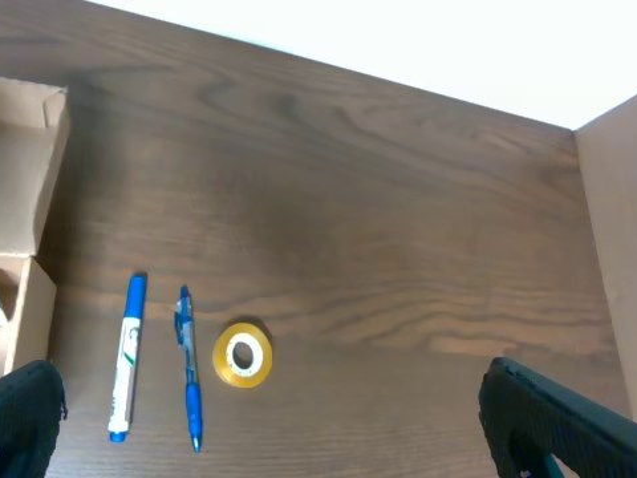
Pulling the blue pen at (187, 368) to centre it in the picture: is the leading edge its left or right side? Right.
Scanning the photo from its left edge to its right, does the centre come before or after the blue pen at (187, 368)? After.
